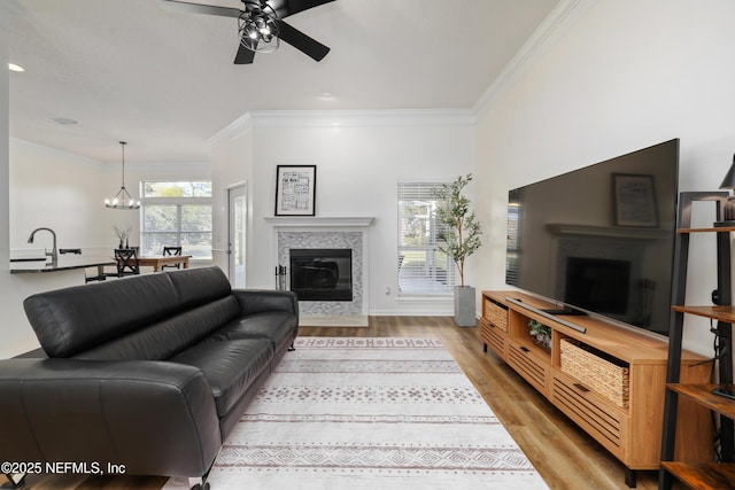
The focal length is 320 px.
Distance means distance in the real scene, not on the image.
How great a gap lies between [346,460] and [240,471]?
1.74 ft

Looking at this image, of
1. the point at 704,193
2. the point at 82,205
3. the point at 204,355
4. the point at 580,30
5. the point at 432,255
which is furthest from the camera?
the point at 82,205

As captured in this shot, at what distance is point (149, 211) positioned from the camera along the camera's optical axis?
781 cm

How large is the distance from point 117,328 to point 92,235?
7.51 metres

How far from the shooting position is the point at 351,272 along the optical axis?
187 inches

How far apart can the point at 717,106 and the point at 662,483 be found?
1726 mm

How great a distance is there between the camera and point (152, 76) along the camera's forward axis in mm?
3639

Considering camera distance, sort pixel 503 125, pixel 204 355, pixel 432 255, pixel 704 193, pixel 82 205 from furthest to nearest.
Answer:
1. pixel 82 205
2. pixel 432 255
3. pixel 503 125
4. pixel 204 355
5. pixel 704 193

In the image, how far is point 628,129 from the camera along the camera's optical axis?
2.03 meters

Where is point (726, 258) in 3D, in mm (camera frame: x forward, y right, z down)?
(1364, 1520, 58)

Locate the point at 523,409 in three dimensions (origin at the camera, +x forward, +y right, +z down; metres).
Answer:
(2.21, 1.07, 1.13)

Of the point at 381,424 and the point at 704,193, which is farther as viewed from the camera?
the point at 381,424

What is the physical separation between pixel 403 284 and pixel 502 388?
2.41m

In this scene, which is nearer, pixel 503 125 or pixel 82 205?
pixel 503 125

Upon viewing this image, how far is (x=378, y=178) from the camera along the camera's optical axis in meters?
4.78

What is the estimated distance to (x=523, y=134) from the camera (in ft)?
11.0

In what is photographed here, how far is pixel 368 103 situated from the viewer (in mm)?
4418

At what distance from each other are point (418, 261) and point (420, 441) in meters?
3.11

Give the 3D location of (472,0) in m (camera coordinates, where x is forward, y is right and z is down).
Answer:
(2.48, 0.81, -1.88)

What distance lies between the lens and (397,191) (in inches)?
188

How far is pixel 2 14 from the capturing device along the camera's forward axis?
2562mm

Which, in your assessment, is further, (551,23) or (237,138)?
(237,138)

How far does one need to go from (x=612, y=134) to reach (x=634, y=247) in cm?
89
